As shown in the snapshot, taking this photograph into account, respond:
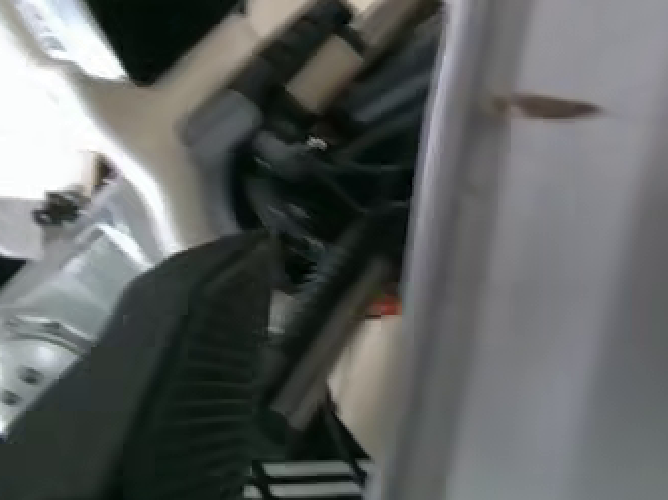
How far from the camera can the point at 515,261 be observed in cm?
10.2

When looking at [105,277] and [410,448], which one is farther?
[105,277]

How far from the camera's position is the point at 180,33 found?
0.539 feet

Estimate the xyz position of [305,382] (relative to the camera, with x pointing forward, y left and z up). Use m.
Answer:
(0.141, 0.004, -0.023)

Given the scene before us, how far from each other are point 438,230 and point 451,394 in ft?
0.07

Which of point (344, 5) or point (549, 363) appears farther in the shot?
point (344, 5)

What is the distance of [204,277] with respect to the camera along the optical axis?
0.08 m

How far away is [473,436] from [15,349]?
0.19 metres

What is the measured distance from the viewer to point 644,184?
0.316 feet

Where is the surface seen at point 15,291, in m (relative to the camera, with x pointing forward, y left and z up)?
(0.257, 0.096, -0.012)

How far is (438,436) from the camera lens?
0.359 ft

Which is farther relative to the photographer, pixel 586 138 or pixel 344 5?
pixel 344 5

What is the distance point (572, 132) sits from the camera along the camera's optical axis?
0.10 meters

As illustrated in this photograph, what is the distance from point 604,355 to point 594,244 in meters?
0.01

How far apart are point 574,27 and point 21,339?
0.21 m

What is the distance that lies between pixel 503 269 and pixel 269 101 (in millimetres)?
77

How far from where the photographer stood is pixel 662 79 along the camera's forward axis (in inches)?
3.72

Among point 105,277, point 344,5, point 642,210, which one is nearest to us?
point 642,210

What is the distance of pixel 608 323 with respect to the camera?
3.94 inches

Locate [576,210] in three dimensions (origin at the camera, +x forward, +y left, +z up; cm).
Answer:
(9.9, -3.1, 0.5)

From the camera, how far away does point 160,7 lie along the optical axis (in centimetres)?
16.0

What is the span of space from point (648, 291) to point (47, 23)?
4.76 inches

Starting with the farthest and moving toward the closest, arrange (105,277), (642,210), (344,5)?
(105,277) > (344,5) > (642,210)
